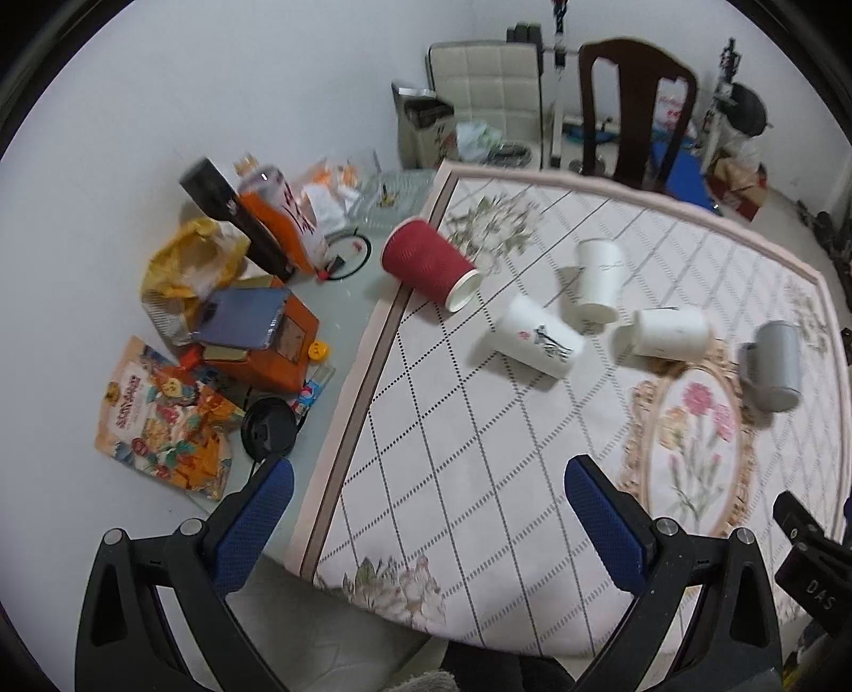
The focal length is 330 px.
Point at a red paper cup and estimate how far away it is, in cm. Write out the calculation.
Location: (418, 255)
Opposite edges: (389, 235), (475, 292)
Apparent size = √((475 - 389)² + (292 - 235)²) = 103 px
Physical size ≈ 12.9 cm
Depth = focal length × physical size / apparent size = 330 × 12.9 / 103 = 41.3 cm
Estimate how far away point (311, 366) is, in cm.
43.4
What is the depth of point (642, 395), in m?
0.324
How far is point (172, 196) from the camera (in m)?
0.314
